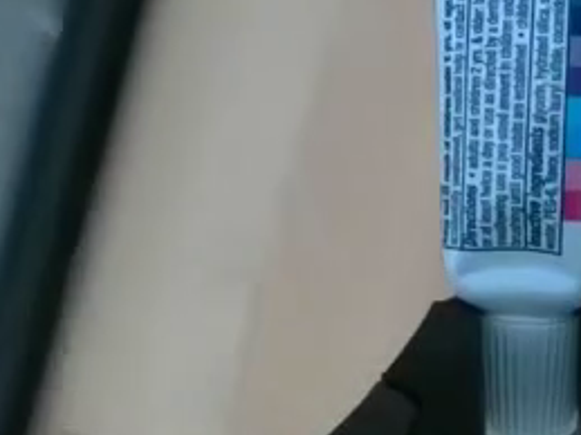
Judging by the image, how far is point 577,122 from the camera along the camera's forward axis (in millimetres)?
86

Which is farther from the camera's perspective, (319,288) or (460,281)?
(319,288)

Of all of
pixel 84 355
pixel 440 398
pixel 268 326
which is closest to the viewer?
pixel 440 398

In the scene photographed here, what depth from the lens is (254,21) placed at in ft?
0.753

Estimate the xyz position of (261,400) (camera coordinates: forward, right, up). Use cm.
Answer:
(22.9, -0.7, -5.5)

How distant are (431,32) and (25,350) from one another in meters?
0.166

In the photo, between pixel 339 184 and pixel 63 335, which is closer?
pixel 339 184

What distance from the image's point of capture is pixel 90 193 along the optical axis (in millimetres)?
259

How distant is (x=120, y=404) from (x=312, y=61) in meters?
0.126

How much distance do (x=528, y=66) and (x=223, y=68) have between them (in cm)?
15.8

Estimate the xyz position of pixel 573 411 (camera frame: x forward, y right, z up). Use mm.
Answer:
(89, 36, -25)

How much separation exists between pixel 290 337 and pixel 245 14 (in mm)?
100

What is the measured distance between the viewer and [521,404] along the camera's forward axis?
9.1cm

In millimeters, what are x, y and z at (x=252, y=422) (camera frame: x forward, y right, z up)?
(230, -10, -62)

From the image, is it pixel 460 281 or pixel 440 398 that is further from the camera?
pixel 460 281

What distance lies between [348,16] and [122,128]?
3.35 inches

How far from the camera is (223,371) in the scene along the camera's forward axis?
235mm

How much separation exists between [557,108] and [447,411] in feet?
0.135

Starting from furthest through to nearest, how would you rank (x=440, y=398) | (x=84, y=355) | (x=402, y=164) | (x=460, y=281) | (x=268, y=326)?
(x=84, y=355), (x=268, y=326), (x=402, y=164), (x=460, y=281), (x=440, y=398)

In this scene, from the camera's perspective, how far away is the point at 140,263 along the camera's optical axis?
0.250 m

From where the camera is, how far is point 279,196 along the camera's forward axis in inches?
8.88

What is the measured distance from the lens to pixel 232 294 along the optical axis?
233 millimetres

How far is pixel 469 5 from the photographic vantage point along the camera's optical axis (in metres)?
0.089
